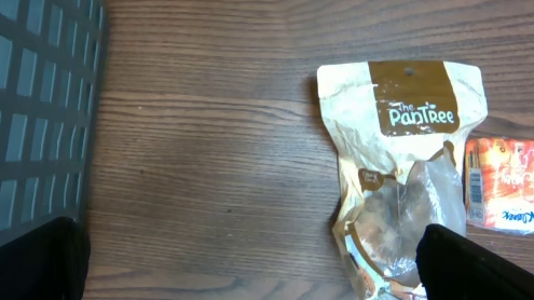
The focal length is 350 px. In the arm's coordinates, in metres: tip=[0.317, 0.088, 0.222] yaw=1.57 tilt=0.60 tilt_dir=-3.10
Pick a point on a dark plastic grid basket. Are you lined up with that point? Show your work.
Dark plastic grid basket: at (7, 22)
Spot straight below the gripper: (255, 188)
Error right in the picture ≈ -0.125 m
Error up in the picture ≈ 0.090 m
Picture right, in the arm's axes = (cos(yaw), sin(yaw)) = (cos(1.57), sin(1.57)) = (0.001, 1.000)
Picture up, in the arm's axes = (-sin(yaw), cos(yaw)) = (-1.000, 0.001)
Move = error right × picture right + error up × picture up = -0.125 × (0.001, 1.000) + 0.090 × (-1.000, 0.001) = (-0.090, -0.125) m
New position = tip + move = (0.317, 0.088) + (-0.090, -0.125) = (0.227, -0.037) m
Length of the move = √((-0.090)² + (-0.125)²) = 0.154 m
Lined up (within 0.02 m)? 0.154 ≥ 0.02, so no
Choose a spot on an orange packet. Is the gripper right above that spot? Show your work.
Orange packet: at (505, 182)
Spot straight below the gripper: (255, 188)
Error right in the picture ≈ 0.208 m
Error up in the picture ≈ 0.007 m
Picture right, in the arm's axes = (cos(yaw), sin(yaw)) = (cos(1.57), sin(1.57)) = (0.001, 1.000)
Picture up, in the arm's axes = (-sin(yaw), cos(yaw)) = (-1.000, 0.001)
Move = error right × picture right + error up × picture up = 0.208 × (0.001, 1.000) + 0.007 × (-1.000, 0.001) = (-0.007, 0.208) m
New position = tip + move = (0.317, 0.088) + (-0.007, 0.208) = (0.310, 0.296) m
Length of the move = √((-0.007)² + 0.208²) = 0.208 m
Lined up (within 0.02 m)? 0.208 ≥ 0.02, so no
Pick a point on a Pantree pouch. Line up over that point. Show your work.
Pantree pouch: at (402, 108)
Spot straight below the gripper: (255, 188)
Error right in the picture ≈ 0.118 m
Error up in the picture ≈ 0.066 m
Picture right, in the arm's axes = (cos(yaw), sin(yaw)) = (cos(1.57), sin(1.57)) = (0.001, 1.000)
Picture up, in the arm's axes = (-sin(yaw), cos(yaw)) = (-1.000, 0.001)
Move = error right × picture right + error up × picture up = 0.118 × (0.001, 1.000) + 0.066 × (-1.000, 0.001) = (-0.066, 0.118) m
New position = tip + move = (0.317, 0.088) + (-0.066, 0.118) = (0.251, 0.206) m
Length of the move = √((-0.066)² + 0.118²) = 0.135 m
Lined up before the move (within 0.02 m)? 0.135 ≥ 0.02, so no
